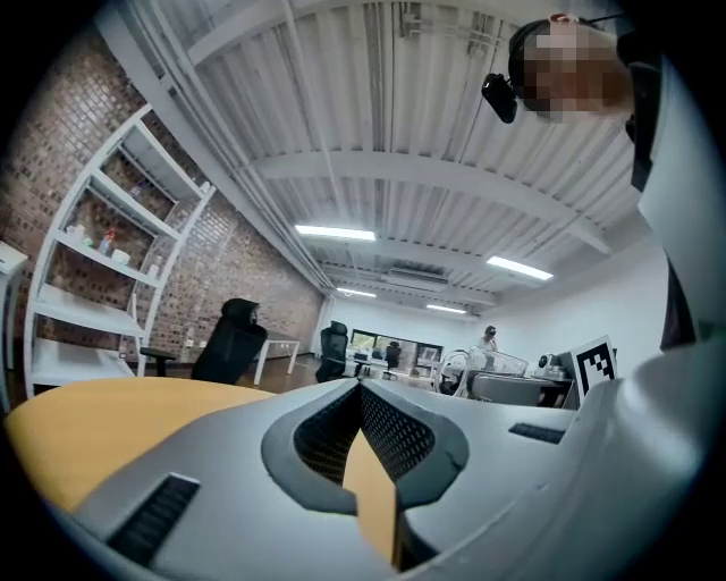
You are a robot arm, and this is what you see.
Q1. Who is nearer to the camera, point <335, 167> or point <395, 205>?
A1. point <335, 167>

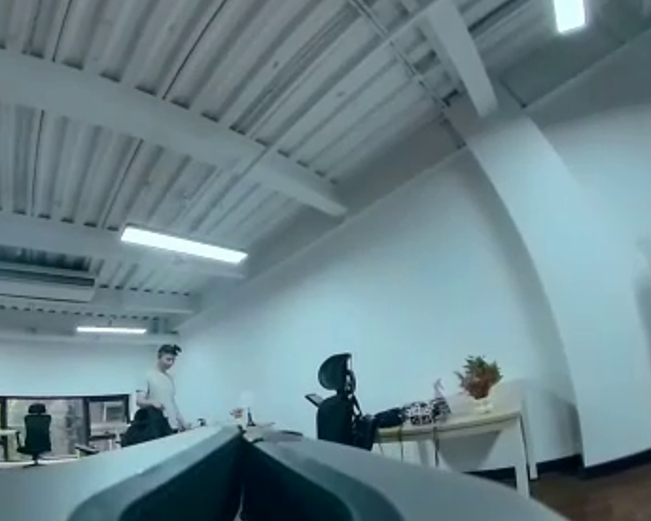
Q2. Who is nearer to the camera, point <237, 321> or point <411, 448>?
A2. point <411, 448>

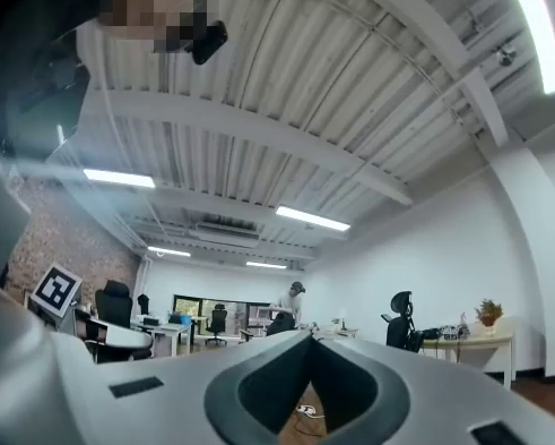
Q3. Who is nearer to the camera, point <469, 246> or point <457, 161>?
A3. point <469, 246>

